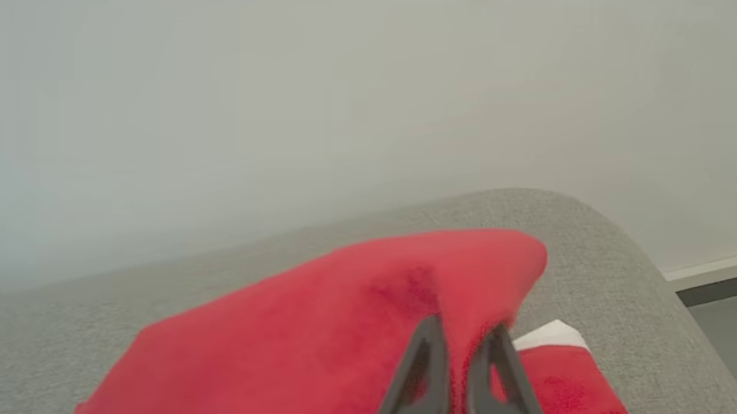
Prompt: Less than 21 cm from the camera: is that where pixel (324, 166) is?
Response: No

Prompt: Need depth of pixel (602, 129) from the camera.
Response: Roughly 46 cm from the viewpoint.

Prompt: If I'm looking through this camera, how far away is pixel (497, 38)?
Response: Roughly 43 cm from the viewpoint.

Prompt: Please tell me the depth of pixel (164, 182) as seen from the camera.
Response: That's 49 cm.

Prompt: What is the depth value of pixel (332, 163)?
Response: 48 cm.

Prompt: what is distance between pixel (497, 38) and pixel (164, 182)
Response: roughly 27 cm

Prompt: What's the depth to pixel (118, 61)?
Response: Estimated at 44 cm.

Prompt: How far off is pixel (593, 145) from whoever took this picture?
Response: Pixel (593, 145) sits about 47 cm away.

